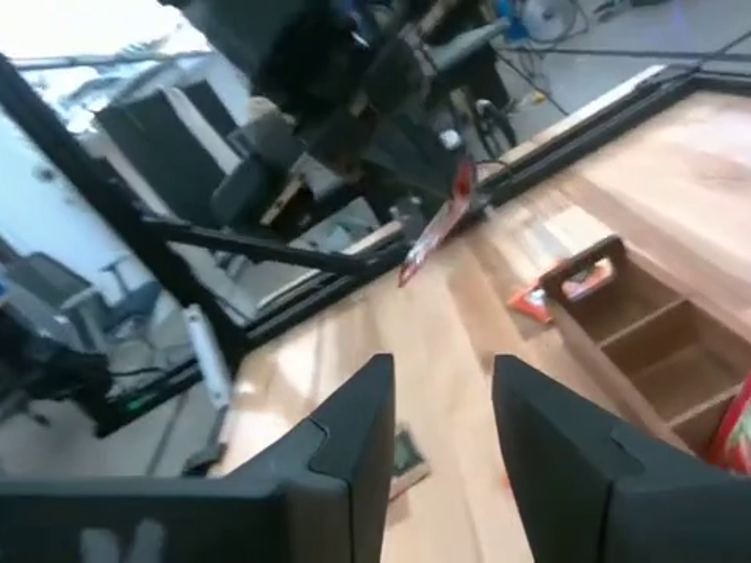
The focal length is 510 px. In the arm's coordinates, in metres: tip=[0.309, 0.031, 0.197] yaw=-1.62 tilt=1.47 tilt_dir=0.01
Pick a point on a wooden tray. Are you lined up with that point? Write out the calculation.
Wooden tray: at (645, 338)
Going straight down, the gripper lands: below the image
Error right in the image: about 0.078 m
Error up in the image: about 0.184 m
Image right, in the arm's axes = (cos(yaw), sin(yaw)) = (cos(-1.62), sin(-1.62)) = (-0.049, -0.999)
Image up, in the arm's axes = (-sin(yaw), cos(yaw)) = (0.999, -0.049)
Move = error right * image right + error up * image up = 0.078 * (-0.049, -0.999) + 0.184 * (0.999, -0.049) = (0.180, -0.087) m
New position = tip + move = (0.309, 0.031) + (0.180, -0.087) = (0.489, -0.056) m
Length of the move = sqrt(0.180^2 + (-0.087)^2) = 0.200 m
Lined up (within 0.02 m)? 0.200 >= 0.02, so no
